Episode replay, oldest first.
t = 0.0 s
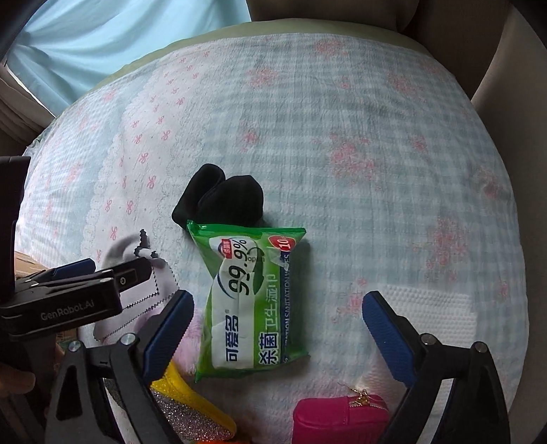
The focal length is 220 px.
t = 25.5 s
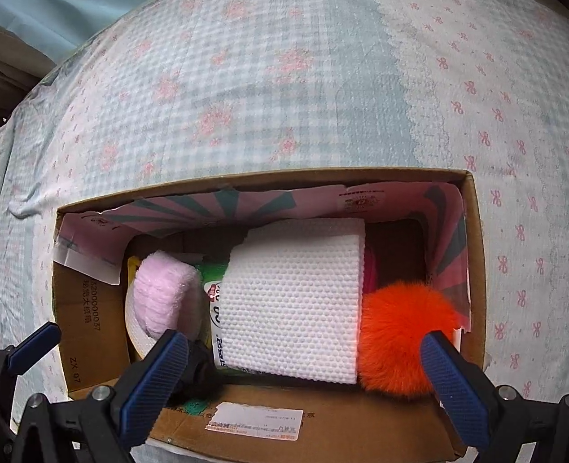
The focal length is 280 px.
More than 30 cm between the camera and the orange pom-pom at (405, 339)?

No

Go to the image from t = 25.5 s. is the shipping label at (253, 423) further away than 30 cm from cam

No

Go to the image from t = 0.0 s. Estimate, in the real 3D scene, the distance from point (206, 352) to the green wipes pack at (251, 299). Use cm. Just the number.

4.0

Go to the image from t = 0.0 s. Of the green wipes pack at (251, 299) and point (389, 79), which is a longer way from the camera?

point (389, 79)

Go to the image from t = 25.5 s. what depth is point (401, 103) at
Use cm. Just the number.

22.8

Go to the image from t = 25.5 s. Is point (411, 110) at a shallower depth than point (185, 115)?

Yes

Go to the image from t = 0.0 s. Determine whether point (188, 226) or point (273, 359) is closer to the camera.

point (273, 359)

